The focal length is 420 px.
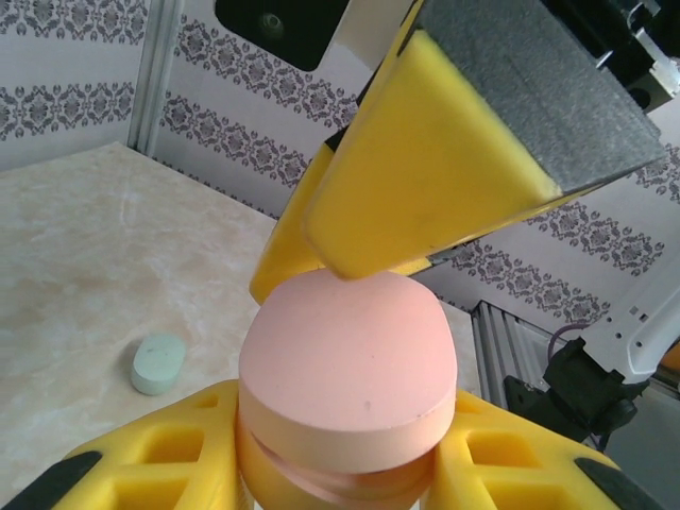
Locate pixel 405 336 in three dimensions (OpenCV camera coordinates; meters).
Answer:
(0.013, 0.014, 0.076)

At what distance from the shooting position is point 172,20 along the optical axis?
0.71 meters

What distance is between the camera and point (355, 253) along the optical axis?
0.08m

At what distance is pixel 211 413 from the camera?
7.5 centimetres

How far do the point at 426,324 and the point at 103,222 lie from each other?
56.5 cm

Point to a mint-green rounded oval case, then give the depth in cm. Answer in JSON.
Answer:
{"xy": [157, 363], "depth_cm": 36.9}

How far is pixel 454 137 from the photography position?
0.07 meters

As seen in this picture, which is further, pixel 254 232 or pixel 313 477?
pixel 254 232

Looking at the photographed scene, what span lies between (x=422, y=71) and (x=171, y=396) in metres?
0.38

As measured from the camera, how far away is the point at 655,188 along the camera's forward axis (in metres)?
0.66

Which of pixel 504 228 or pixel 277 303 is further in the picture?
pixel 504 228

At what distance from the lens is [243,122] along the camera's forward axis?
76.4cm

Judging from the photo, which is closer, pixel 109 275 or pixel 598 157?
pixel 598 157

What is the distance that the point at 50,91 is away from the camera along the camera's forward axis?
1.905 ft

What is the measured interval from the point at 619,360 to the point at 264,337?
461 millimetres

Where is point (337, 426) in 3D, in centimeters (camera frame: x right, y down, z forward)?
(0.1, 2.4, 6.1)

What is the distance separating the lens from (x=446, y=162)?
67 mm

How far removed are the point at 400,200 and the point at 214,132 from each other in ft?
2.57
